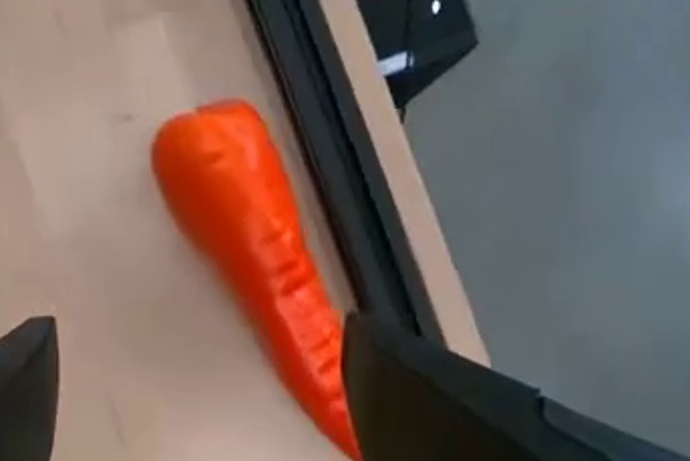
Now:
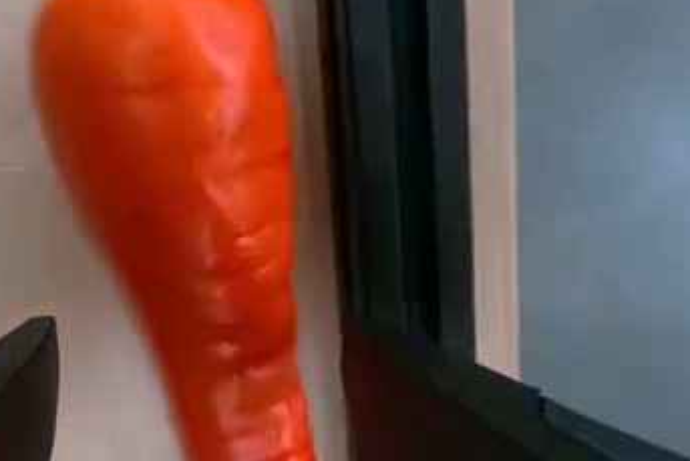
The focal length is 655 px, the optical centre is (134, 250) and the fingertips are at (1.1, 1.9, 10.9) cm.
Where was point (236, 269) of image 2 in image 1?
[273, 237]
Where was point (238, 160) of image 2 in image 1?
[260, 184]
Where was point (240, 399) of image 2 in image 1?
[293, 308]
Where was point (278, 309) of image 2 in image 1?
[302, 256]
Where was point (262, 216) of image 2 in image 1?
[279, 209]
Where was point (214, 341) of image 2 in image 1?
[271, 278]
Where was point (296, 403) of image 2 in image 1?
[326, 310]
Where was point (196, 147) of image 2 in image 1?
[238, 181]
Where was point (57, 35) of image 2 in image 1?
[162, 148]
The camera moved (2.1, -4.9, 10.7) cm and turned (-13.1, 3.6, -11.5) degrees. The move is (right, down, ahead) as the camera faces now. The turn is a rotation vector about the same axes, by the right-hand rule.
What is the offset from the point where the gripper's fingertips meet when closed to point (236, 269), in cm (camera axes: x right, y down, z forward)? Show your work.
Same point in image 1: (273, 237)
Lens distortion: small
Corrected for the turn = (273, 237) rotated by (13.1, -3.6, 11.5) degrees = (249, 111)
Disparity in y = 111 − 269 = -158 px
Pixels from centre = 111 − 250 = -139 px
Depth = (focal length × move down − pixels from centre × move ahead) ÷ disparity = (655 × (-4.9) − (-139) × 10.7) ÷ (-158) = (-3209.5 − (-1487.3)) ÷ (-158) = -1722.2 ÷ (-158) = 10.9 cm
Right of the camera = (x − centre x) × depth ÷ focal length = (236 − 134) × 10.9 ÷ 655 = 1.7 cm
Down from the camera = (y − centre y) × depth ÷ focal length = (269 − 250) × 10.9 ÷ 655 = 0.3 cm
Offset = (right, down, depth) − fingertips = (1.7, 0.3, 10.9) − (1.1, 1.9, 10.9) = (0.6, -1.6, 0.0) cm
If I closed now, would that point be between the fingertips? maybe
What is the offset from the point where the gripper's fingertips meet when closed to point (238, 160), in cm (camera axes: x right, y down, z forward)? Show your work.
Same point in image 1: (260, 184)
Lens distortion: small
Corrected for the turn = (260, 184) rotated by (13.1, -3.6, 11.5) degrees = (249, 53)
Disparity in y = 53 − 160 = -107 px
Pixels from centre = 53 − 250 = -197 px
Depth = (focal length × move down − pixels from centre × move ahead) ÷ disparity = (655 × (-4.9) − (-197) × 10.7) ÷ (-107) = (-3209.5 − (-2107.9)) ÷ (-107) = -1101.6 ÷ (-107) = 10.3 cm
Right of the camera = (x − centre x) × depth ÷ focal length = (238 − 134) × 10.3 ÷ 655 = 1.6 cm
Down from the camera = (y − centre y) × depth ÷ focal length = (160 − 250) × 10.3 ÷ 655 = -1.4 cm
Offset = (right, down, depth) − fingertips = (1.6, -1.4, 10.3) − (1.1, 1.9, 10.9) = (0.5, -3.3, -0.6) cm
If I closed now, would that point be between the fingertips? no
